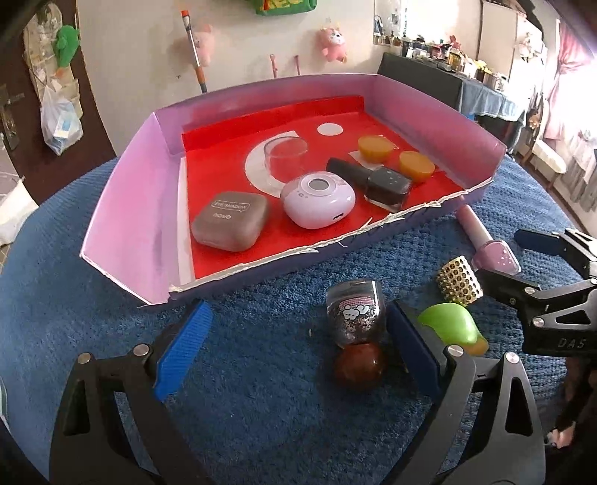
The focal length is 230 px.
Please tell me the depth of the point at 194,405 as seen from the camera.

Approx. 9.2 cm.

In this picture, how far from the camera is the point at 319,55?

Approx. 105.3 cm.

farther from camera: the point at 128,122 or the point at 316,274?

The point at 128,122.

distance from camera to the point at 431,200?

Approx. 18.3 cm.

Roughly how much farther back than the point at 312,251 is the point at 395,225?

Approx. 2.3 cm.

